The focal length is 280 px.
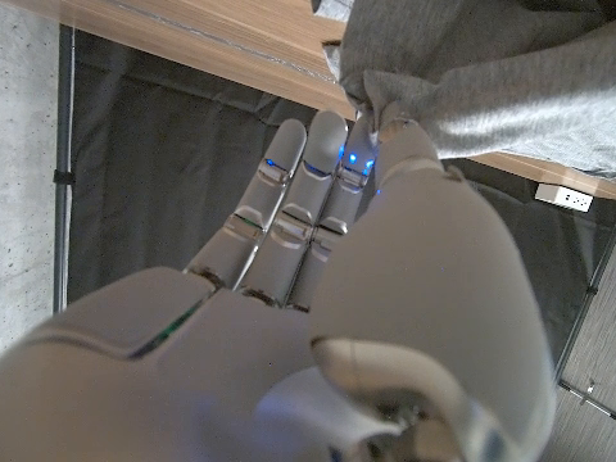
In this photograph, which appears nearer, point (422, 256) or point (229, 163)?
point (422, 256)

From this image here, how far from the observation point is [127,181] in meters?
0.669

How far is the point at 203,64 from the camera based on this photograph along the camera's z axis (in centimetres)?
56.6

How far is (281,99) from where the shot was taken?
67.1 cm

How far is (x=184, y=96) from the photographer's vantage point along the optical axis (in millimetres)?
650

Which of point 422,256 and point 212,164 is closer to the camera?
point 422,256

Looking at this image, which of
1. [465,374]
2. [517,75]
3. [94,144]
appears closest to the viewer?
[465,374]

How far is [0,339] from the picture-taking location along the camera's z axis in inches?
27.43

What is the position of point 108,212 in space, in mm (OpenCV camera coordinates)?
(-445, -38, 676)

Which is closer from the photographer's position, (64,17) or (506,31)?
(506,31)

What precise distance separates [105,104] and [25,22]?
16.3cm

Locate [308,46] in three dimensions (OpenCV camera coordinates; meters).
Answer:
(0.002, -0.194, 0.330)

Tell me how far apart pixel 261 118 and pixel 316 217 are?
2.025 ft

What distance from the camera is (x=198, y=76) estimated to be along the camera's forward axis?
0.645m

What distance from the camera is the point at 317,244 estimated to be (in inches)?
4.76

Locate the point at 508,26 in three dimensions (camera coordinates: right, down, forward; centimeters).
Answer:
(9.5, -8.9, 13.0)

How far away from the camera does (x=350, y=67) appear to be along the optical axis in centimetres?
13.8

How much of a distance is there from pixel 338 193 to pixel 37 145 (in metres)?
0.806

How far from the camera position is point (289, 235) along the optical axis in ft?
0.393

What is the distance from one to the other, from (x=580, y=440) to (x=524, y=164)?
182.4cm

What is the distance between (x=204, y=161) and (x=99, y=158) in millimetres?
213

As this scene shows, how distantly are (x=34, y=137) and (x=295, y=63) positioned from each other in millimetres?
611

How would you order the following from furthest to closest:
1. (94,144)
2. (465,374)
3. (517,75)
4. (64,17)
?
(94,144), (64,17), (517,75), (465,374)
